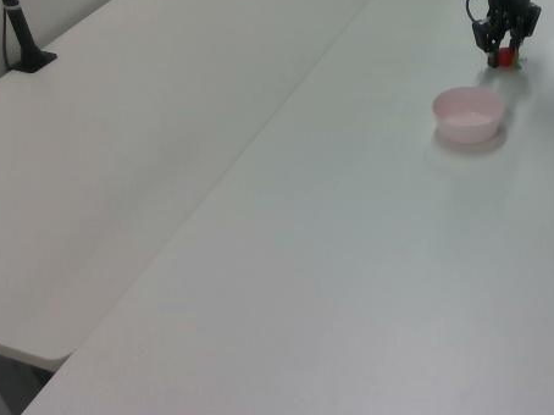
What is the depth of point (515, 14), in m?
1.33
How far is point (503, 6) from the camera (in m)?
1.29
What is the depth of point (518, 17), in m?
1.33
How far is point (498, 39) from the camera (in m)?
1.34
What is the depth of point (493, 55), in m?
1.37
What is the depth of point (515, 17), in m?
1.33
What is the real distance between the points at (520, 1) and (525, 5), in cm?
1.6
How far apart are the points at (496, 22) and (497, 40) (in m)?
0.04
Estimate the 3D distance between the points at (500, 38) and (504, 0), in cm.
8.1
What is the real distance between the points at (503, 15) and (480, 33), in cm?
5.2
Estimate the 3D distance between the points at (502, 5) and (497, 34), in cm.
7.0
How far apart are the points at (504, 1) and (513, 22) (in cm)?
6.8
